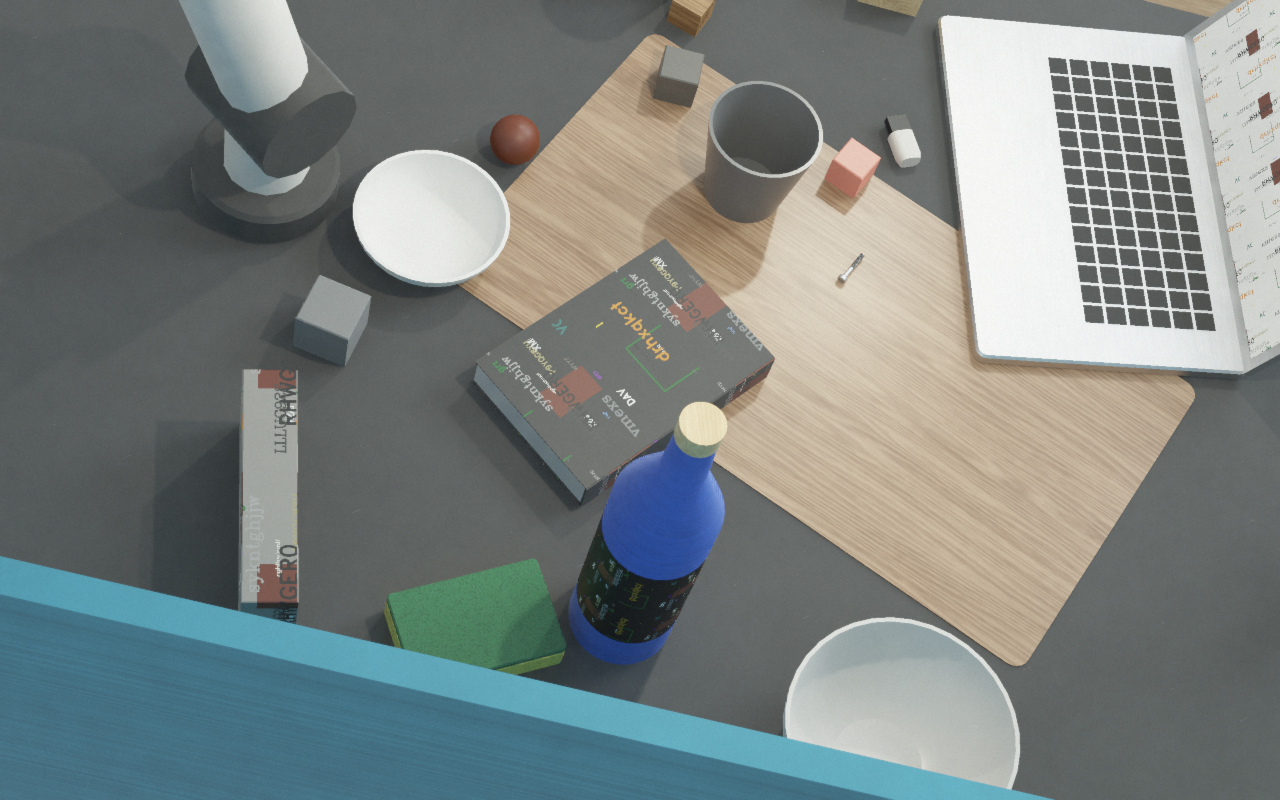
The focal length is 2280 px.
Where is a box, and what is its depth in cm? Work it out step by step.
Pixel: (268, 495)
Edge pixels: (239, 496), (297, 496)
Size in the image = 297 - 239 = 58 px
Physical size ~ 3.9 cm
Depth = focal length * physical size / size in the image = 2280 * 3.9 / 58 = 153.3 cm
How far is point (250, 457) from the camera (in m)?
1.568
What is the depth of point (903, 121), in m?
1.895
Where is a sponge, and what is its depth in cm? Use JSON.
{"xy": [481, 619], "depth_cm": 160.1}
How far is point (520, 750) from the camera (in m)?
1.208
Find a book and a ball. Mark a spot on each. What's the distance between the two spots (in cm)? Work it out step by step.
Book: at (620, 369), depth ~ 171.4 cm
Ball: at (515, 139), depth ~ 178.9 cm
Gap in the image plane ~ 20.0 cm
Depth gap = 178.9 - 171.4 = 7.5 cm
Total distance = sqrt(gap in the image plane**2 + depth gap**2) = sqrt(20.0**2 + 7.5**2) = 21.4 cm
